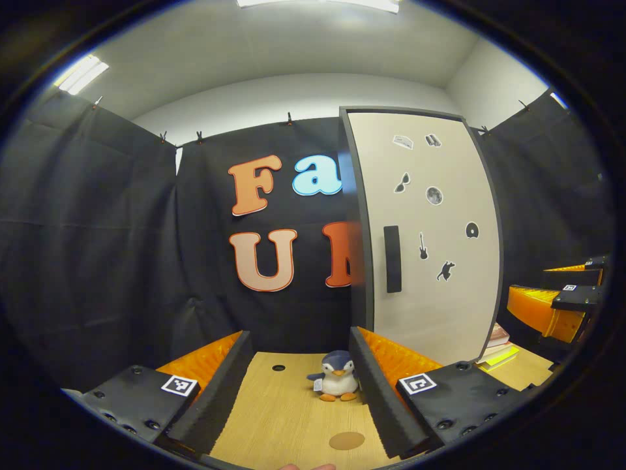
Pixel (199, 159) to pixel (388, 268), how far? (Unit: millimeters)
1209 millimeters
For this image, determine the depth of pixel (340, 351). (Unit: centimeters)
54.6 centimeters
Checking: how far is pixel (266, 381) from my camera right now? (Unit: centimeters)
61.7 centimeters
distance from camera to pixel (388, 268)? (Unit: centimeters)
39.9 centimeters
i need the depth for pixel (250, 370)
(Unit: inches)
27.6 inches
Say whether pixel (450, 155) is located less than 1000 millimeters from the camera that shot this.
yep
